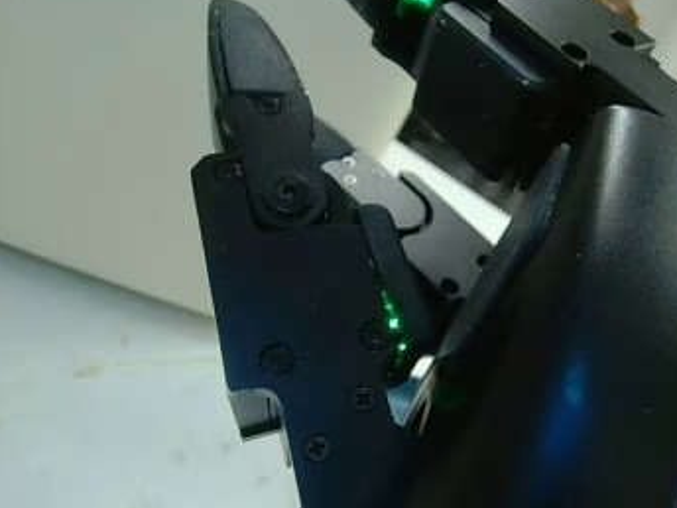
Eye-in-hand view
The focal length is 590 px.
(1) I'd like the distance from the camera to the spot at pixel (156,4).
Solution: 7.9 in
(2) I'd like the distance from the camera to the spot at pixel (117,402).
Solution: 7.6 in
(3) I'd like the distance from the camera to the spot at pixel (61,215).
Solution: 9.5 in
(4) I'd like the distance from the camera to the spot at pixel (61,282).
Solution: 8.8 in
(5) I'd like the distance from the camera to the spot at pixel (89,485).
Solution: 6.7 in
